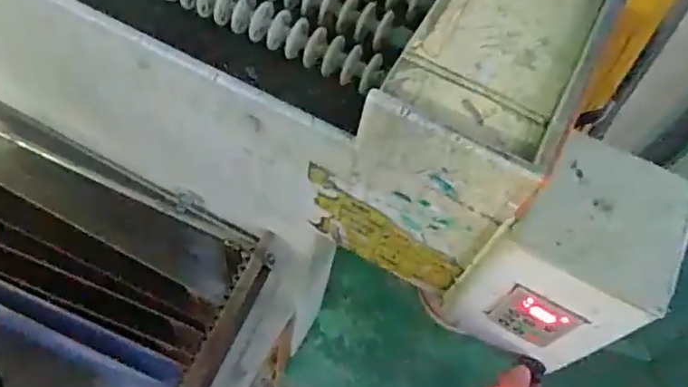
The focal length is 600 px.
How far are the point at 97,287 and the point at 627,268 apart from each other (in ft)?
1.893

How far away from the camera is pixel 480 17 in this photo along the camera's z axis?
52.2 centimetres

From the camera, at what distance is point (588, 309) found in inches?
19.59

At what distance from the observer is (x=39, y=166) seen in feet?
3.145

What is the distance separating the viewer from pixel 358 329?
1.454 metres

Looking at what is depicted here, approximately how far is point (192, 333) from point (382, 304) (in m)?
0.849

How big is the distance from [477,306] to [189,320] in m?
0.334

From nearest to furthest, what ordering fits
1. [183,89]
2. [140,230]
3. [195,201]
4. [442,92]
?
[442,92] → [183,89] → [195,201] → [140,230]

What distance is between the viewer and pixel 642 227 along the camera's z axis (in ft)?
1.649

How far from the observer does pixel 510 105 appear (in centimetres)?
48.2

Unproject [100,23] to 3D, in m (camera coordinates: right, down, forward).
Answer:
(-0.226, -0.158, 0.550)

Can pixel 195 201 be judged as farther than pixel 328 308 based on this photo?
No

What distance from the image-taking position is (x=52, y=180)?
37.99 inches

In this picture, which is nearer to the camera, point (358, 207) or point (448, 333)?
point (358, 207)

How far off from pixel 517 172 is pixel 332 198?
206mm

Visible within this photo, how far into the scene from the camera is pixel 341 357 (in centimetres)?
141.2

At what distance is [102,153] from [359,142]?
47.8 cm

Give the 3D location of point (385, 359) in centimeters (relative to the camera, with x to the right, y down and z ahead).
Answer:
(9.5, 38.6, 140.4)

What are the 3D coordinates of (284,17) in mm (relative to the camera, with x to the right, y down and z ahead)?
(-57, -167, 578)

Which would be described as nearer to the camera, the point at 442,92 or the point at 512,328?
the point at 442,92

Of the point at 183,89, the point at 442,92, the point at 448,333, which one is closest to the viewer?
the point at 442,92

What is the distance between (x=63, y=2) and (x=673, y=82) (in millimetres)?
911

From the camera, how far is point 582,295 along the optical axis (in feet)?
1.600
